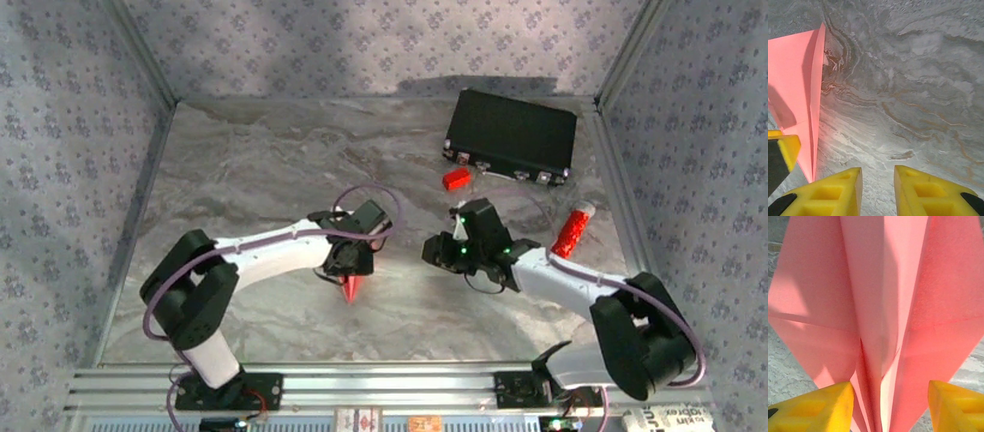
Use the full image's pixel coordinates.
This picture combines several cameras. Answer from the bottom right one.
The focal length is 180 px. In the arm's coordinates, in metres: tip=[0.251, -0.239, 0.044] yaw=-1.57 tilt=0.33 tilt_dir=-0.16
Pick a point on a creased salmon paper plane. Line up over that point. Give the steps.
Creased salmon paper plane: at (885, 297)
Where the gripper would land: (889, 382)
Error right in the picture: about -0.002 m
Error up in the picture: about 0.048 m
Picture right, in the arm's axes = (cos(yaw), sin(yaw)) = (cos(-1.57), sin(-1.57)) = (0.001, -1.000)
Picture up, in the arm's axes = (-sin(yaw), cos(yaw)) = (1.000, 0.001)
Move = error right * picture right + error up * picture up = -0.002 * (0.001, -1.000) + 0.048 * (1.000, 0.001) = (0.048, 0.002) m
New position = tip + move = (0.251, -0.239) + (0.048, 0.002) = (0.299, -0.237) m
Distance to move = sqrt(0.048^2 + 0.002^2) = 0.048 m
Lined up already (within 0.02 m)? 0.048 >= 0.02, so no
